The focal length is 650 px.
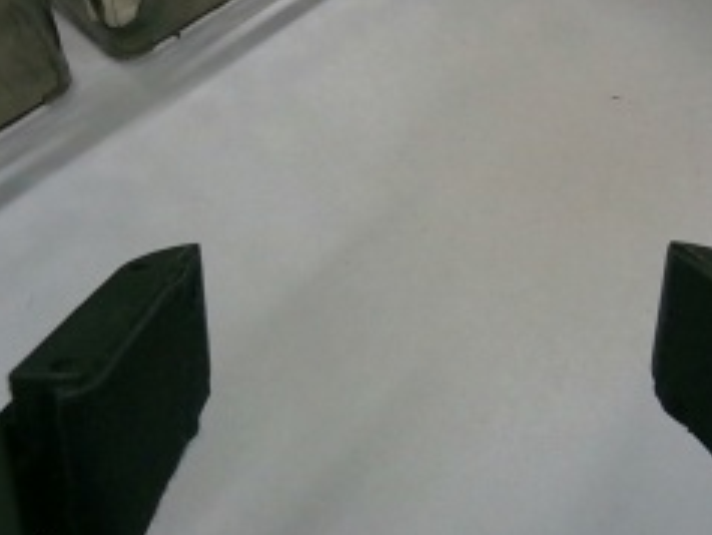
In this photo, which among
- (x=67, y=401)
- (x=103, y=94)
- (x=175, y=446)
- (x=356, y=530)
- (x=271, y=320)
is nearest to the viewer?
(x=67, y=401)

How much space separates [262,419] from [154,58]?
0.14 m

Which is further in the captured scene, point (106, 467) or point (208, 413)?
point (208, 413)

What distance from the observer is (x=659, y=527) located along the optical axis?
189 millimetres

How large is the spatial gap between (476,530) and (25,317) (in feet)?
0.46

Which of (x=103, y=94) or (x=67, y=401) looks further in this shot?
(x=103, y=94)

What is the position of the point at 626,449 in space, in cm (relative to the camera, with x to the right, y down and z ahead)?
(8.3, 5.5, 19.8)

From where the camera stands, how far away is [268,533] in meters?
0.17

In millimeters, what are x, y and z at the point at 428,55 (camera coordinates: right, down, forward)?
(29, -86, 258)

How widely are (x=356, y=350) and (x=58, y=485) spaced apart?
0.14 m

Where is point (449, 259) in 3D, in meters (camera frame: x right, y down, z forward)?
(0.031, -0.003, 0.218)

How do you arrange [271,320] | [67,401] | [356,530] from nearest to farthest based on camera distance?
[67,401], [356,530], [271,320]

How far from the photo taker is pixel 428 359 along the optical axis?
201 mm

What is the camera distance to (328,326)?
0.20m

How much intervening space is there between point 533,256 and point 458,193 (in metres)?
0.03

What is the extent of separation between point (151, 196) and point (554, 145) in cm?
14.8

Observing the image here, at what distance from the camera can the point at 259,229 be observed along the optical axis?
213mm

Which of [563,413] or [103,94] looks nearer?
[563,413]

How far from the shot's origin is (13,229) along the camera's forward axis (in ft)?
0.66

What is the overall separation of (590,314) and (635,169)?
0.07 metres

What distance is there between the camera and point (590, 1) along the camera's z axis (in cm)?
28.8

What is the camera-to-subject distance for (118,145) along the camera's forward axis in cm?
21.9

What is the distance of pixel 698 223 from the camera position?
0.24 metres
